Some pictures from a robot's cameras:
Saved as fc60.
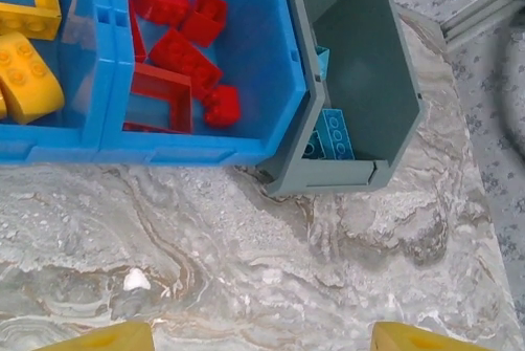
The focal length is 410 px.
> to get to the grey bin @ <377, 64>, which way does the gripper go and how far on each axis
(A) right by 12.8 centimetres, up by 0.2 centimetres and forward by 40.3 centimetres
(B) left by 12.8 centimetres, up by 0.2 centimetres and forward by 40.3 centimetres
A
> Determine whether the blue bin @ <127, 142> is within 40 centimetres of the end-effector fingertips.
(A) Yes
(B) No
A
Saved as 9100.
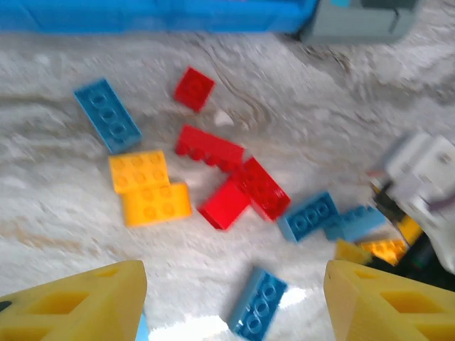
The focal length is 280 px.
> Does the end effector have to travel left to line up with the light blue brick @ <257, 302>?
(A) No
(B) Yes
A
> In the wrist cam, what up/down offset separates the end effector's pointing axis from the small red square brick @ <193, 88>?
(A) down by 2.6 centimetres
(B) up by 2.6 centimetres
B
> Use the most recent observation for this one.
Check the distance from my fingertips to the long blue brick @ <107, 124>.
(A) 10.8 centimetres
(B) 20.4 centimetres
B
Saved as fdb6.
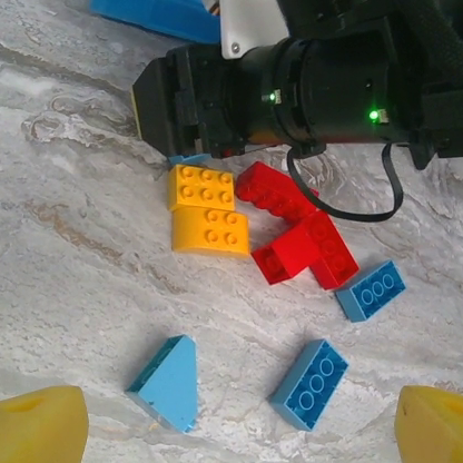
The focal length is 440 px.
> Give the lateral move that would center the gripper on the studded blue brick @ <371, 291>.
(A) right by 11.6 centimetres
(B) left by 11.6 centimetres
A
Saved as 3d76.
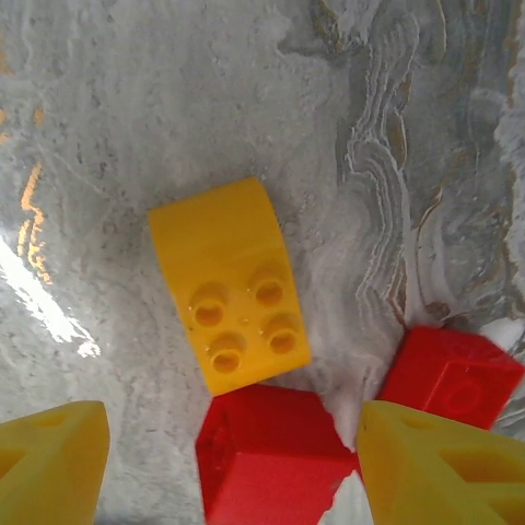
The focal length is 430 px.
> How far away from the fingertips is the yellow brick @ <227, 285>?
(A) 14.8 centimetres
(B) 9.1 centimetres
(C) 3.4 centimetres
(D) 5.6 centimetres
C
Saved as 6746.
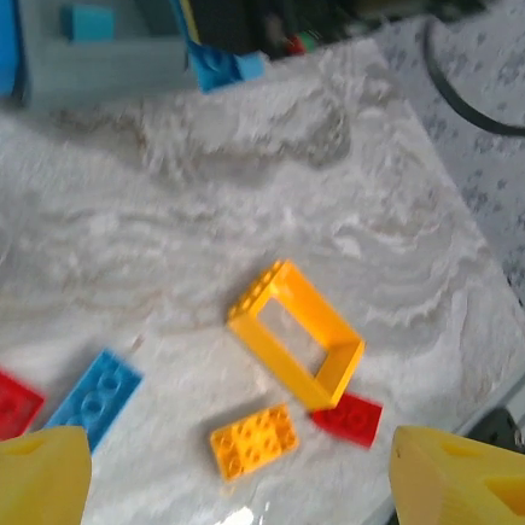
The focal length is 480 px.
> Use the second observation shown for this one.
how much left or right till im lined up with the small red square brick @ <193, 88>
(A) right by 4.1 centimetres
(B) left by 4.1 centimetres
B
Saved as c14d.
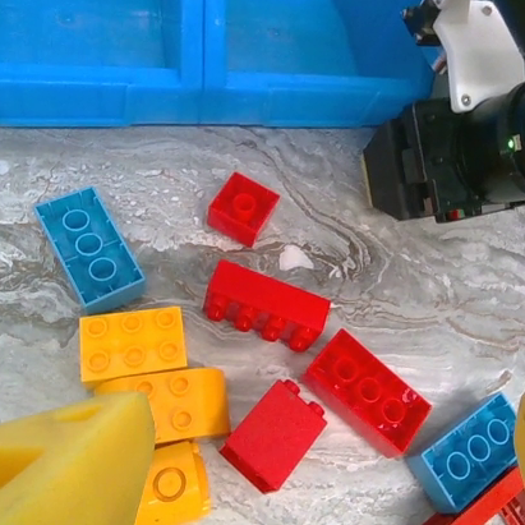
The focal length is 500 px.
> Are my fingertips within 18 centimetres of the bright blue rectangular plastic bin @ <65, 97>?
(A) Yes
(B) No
B
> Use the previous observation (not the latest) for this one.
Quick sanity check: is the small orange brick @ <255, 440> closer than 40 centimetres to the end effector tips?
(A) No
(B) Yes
B
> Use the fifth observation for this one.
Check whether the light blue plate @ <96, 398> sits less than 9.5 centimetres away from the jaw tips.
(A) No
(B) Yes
A
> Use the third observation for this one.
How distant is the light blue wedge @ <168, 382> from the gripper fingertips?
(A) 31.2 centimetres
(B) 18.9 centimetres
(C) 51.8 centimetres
B
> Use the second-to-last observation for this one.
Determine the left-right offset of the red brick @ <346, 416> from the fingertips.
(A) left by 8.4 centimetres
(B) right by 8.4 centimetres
B
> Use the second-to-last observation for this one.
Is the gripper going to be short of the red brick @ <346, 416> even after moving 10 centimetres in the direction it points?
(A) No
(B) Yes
B
